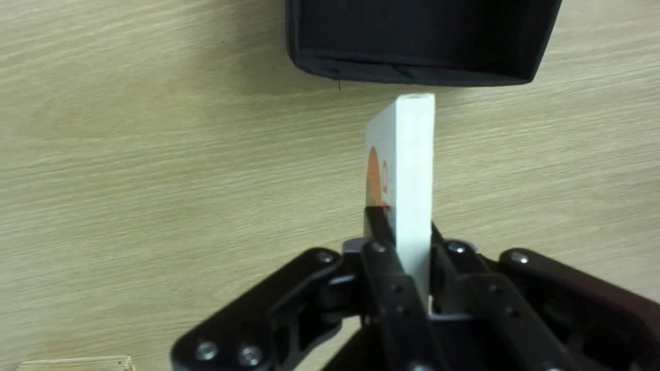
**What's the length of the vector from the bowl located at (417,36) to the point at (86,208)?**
12.2 inches

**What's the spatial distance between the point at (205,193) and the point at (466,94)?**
9.4 inches

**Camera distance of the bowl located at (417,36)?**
11.5 inches

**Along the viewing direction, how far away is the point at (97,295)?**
14.3 inches

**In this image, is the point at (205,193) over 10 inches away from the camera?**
yep

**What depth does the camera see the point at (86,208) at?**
12.8 inches

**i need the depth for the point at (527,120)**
13.1 inches

